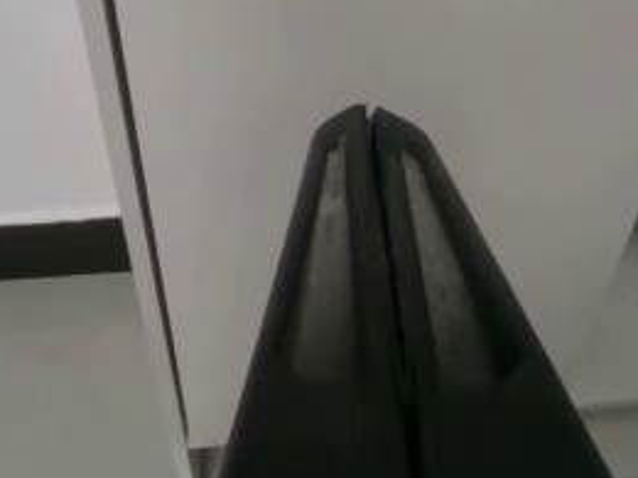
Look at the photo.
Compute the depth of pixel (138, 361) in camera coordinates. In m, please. 0.825
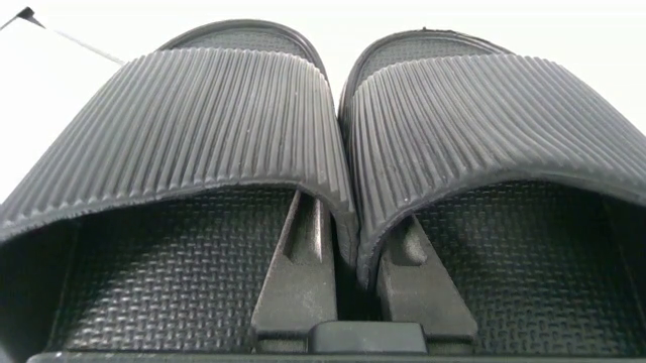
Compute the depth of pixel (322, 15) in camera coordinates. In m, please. 0.398
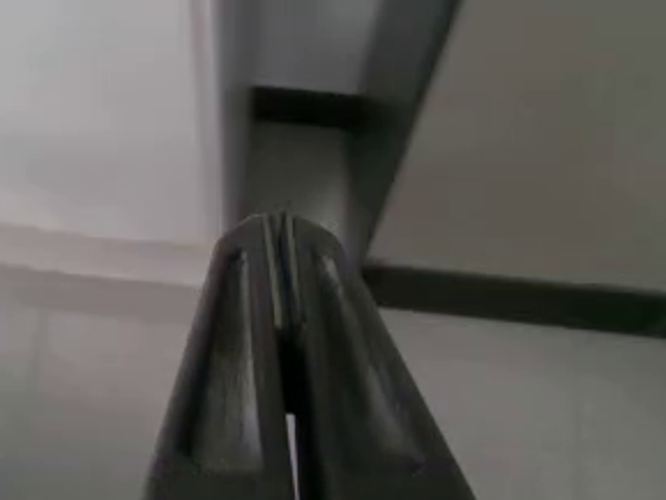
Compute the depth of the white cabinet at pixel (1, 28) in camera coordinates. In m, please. 0.612
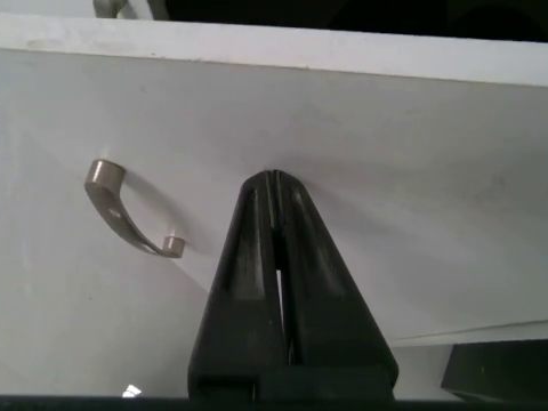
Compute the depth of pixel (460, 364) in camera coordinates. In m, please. 0.789
